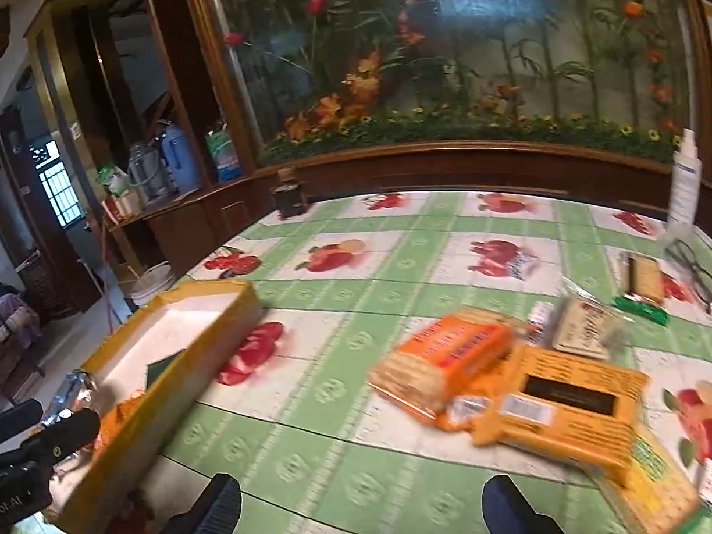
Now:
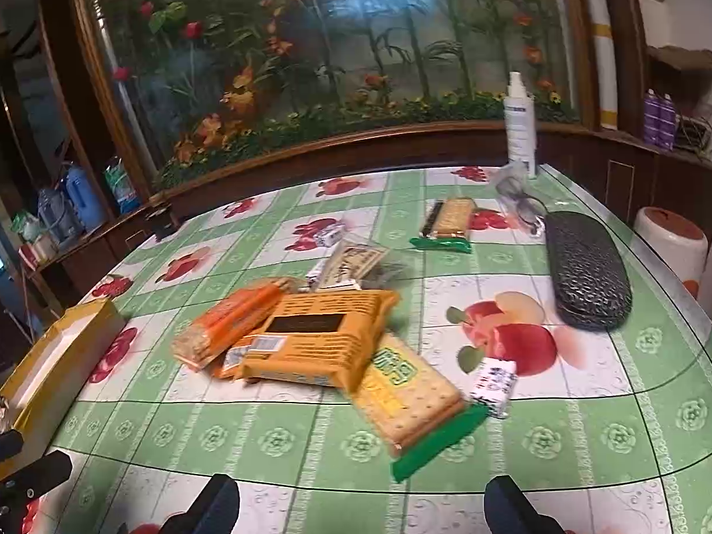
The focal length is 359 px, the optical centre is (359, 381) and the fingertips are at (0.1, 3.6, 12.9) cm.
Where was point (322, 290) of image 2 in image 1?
[566, 350]
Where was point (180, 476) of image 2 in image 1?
out of view
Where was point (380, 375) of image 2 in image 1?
[638, 468]
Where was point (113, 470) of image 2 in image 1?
[280, 522]
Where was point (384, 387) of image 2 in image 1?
[644, 482]
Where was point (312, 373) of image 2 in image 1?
[588, 460]
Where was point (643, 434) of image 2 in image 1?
out of view
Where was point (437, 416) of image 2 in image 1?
[684, 518]
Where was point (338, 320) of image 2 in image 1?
[610, 401]
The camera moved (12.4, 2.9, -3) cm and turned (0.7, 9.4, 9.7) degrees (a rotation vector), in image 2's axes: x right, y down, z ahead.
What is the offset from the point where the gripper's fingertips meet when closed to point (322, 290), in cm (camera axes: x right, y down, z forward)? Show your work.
In image 1: (566, 350)
Lens distortion: too large to triangulate
Depth by eye ≈ 26.4 cm
Right of the camera ≈ -2.8 cm
Down from the camera ≈ -6.9 cm
From the fingertips = (right, down, depth) - fingertips = (-2.8, -6.9, 26.4) - (0.1, 3.6, 12.9) = (-2.9, -10.5, 13.5) cm
Would the fingertips close on that exact spot? no
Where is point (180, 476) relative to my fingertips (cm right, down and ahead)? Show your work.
In image 1: out of view, so can't triangulate
Depth by eye ≈ 20.7 cm
Right of the camera ≈ -11.7 cm
Down from the camera ≈ 6.2 cm
From the fingertips = (right, down, depth) - fingertips = (-11.7, 6.2, 20.7) - (0.1, 3.6, 12.9) = (-11.8, 2.6, 7.8) cm
Would the fingertips close on that exact spot? no
